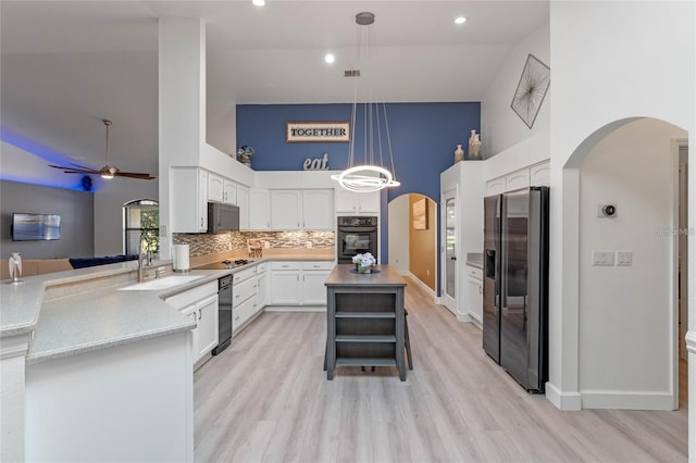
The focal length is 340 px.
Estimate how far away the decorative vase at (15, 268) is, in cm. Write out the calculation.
Edge pixels: (15, 252), (15, 284)
Actual size: about 20.7 cm
Size in the image = 284 - 252 = 32 px
Depth = focal length * actual size / size in the image = 340 * 20.7 / 32 = 219.9 cm
